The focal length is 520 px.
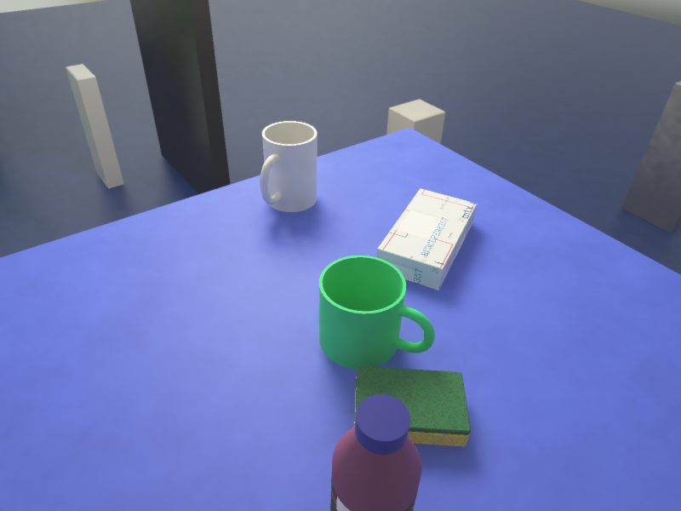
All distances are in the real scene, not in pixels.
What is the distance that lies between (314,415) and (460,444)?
127mm

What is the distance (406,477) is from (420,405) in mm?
153

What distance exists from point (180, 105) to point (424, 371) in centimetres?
164.9

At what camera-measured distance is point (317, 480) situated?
41.9 centimetres

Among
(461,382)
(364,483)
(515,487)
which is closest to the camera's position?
(364,483)

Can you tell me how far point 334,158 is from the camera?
2.742ft

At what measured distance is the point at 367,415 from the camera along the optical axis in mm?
289

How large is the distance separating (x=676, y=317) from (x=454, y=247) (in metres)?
0.250

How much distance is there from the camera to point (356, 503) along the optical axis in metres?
0.301

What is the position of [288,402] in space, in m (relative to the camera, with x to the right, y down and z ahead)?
(-0.047, 0.133, 0.476)

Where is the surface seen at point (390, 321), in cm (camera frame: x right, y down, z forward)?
(4.5, 6.0, 47.9)

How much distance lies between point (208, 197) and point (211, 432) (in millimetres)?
378

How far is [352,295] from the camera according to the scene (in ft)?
1.817

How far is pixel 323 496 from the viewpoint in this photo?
1.342 ft

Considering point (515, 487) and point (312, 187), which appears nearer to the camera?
point (515, 487)

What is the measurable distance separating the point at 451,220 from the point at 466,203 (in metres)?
0.048

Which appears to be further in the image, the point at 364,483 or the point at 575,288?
the point at 575,288

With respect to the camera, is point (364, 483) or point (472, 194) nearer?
point (364, 483)

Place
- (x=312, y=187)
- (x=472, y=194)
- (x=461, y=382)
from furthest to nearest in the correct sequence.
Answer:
1. (x=472, y=194)
2. (x=312, y=187)
3. (x=461, y=382)

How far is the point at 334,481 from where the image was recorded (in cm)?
31.2

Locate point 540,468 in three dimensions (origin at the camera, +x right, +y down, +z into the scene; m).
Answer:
(0.165, 0.176, 0.432)

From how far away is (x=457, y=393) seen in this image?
46.0cm

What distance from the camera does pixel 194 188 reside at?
2.066 meters
